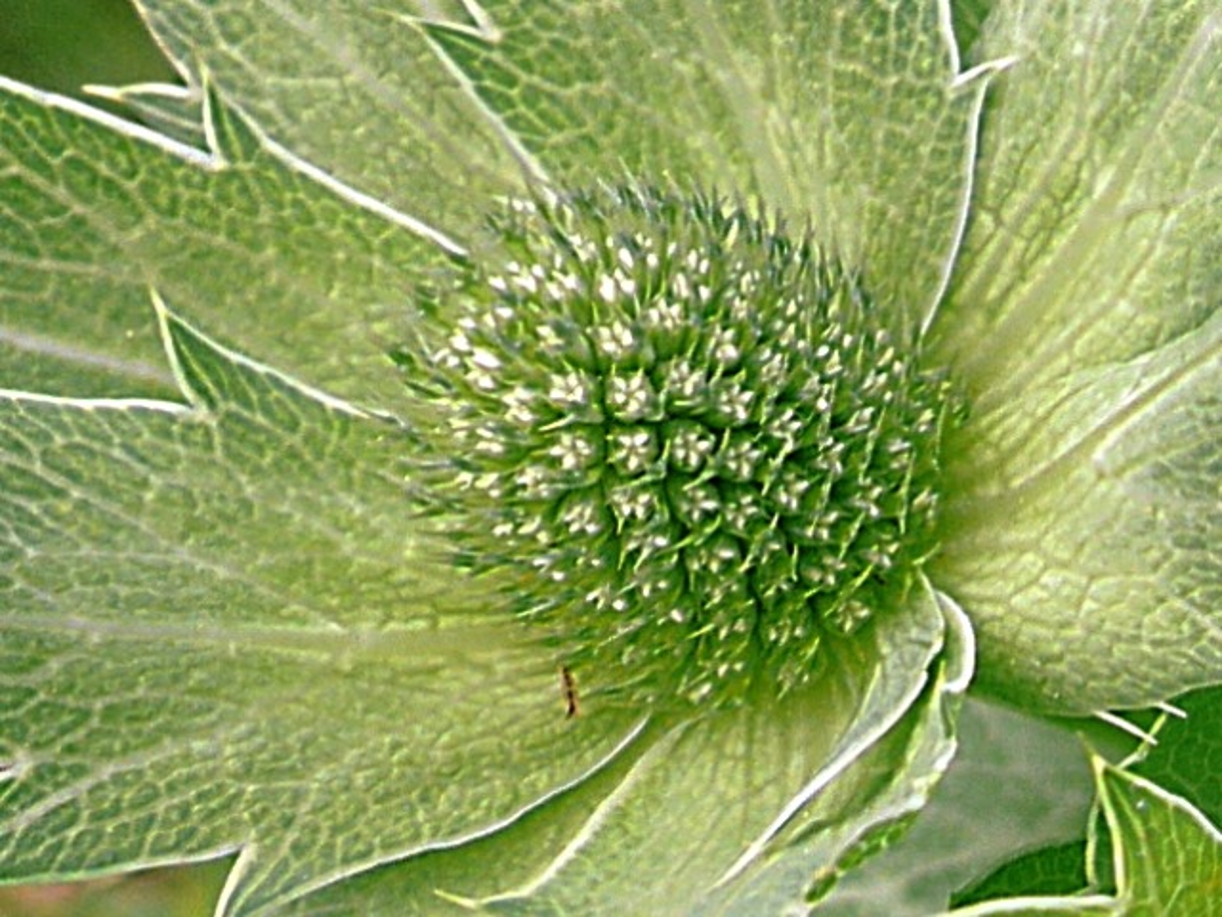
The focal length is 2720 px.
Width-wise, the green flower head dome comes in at 0.9 inches.
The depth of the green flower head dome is 4.6 inches.
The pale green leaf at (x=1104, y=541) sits 4.2 inches from the camera.
